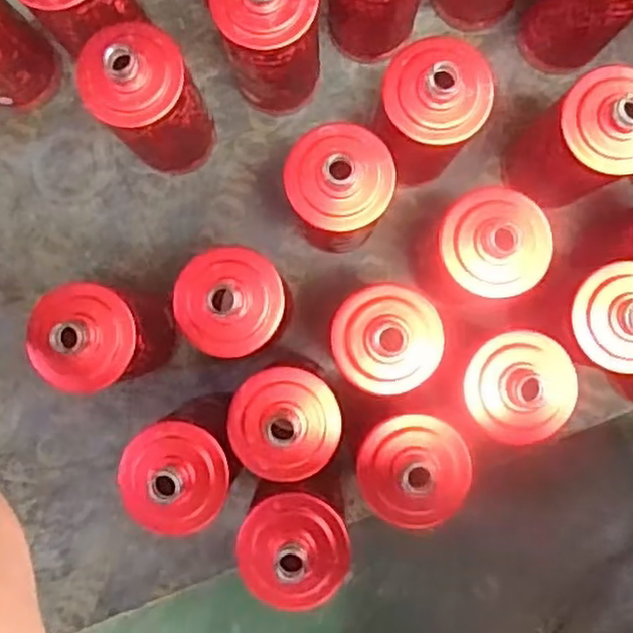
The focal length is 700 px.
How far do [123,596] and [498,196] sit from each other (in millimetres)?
533

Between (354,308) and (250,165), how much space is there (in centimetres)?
24.6

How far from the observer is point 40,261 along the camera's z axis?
0.718 meters

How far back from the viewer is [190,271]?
53.9 centimetres

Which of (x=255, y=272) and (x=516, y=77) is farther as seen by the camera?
(x=516, y=77)

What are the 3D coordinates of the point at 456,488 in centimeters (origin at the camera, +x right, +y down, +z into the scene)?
(10.5, 12.8, 53.6)

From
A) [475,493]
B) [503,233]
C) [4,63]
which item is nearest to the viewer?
[503,233]

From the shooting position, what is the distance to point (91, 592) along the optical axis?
0.723 meters

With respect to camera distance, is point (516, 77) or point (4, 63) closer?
point (4, 63)

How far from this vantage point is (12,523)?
30.2 cm

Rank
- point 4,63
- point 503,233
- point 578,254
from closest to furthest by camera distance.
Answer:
point 503,233
point 4,63
point 578,254

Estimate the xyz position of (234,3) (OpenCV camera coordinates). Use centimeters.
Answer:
(-6.5, -24.8, 54.0)

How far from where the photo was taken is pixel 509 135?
0.711 meters

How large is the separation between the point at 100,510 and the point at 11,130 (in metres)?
0.401

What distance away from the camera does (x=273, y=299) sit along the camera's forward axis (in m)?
0.539

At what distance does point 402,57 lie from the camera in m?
0.538

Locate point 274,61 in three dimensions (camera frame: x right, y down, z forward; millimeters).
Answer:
(-35, -211, 568)

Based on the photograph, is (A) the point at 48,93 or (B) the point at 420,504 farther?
(A) the point at 48,93

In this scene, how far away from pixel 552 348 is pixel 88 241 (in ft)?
1.524

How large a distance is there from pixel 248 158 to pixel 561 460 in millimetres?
489

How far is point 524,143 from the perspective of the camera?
0.709 meters

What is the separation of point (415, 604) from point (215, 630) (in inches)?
9.12

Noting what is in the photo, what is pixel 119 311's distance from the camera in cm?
53.9
